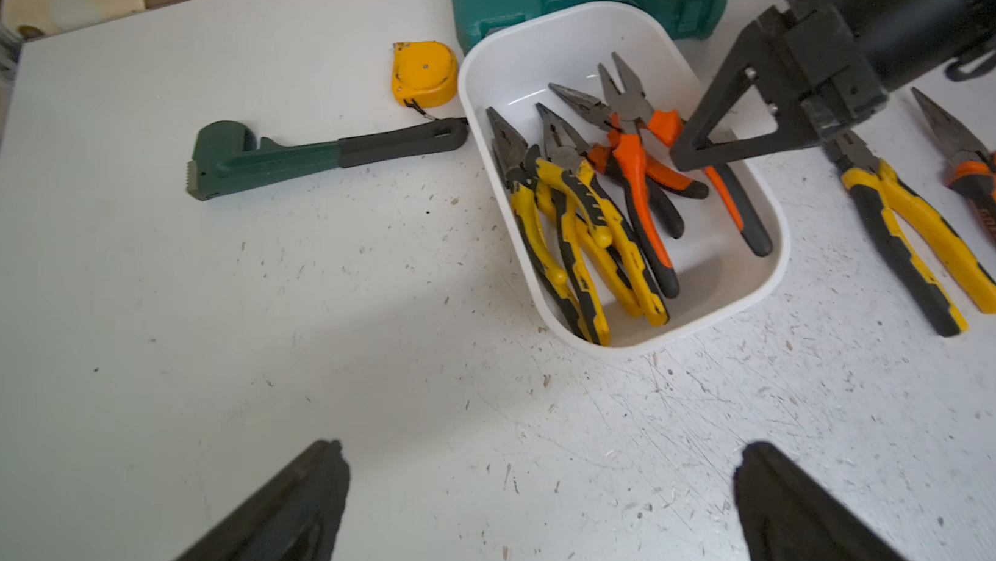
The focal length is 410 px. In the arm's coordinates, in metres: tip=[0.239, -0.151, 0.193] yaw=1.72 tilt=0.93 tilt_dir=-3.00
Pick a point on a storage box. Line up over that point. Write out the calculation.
Storage box: at (707, 278)
Going straight down, the gripper lands at: (543, 451)
Gap right in the image ≈ 0.121 m
Gap up in the image ≈ 0.105 m
Image right, in the arm's axes = (cos(yaw), sin(yaw)) = (cos(1.72), sin(1.72)) = (-0.149, 0.989)
Image up, in the arm's axes = (-sin(yaw), cos(yaw)) = (-0.989, -0.149)
Move = gap right × image right + gap up × image up = 0.121 × (-0.149, 0.989) + 0.105 × (-0.989, -0.149) = (-0.122, 0.104) m
Goal = tip + move = (0.239, -0.151) + (-0.122, 0.104) = (0.117, -0.047) m
Length of the move = √((-0.122)² + 0.104²) = 0.160 m
Lined up before the move (within 0.02 m)? 0.160 ≥ 0.02, so no
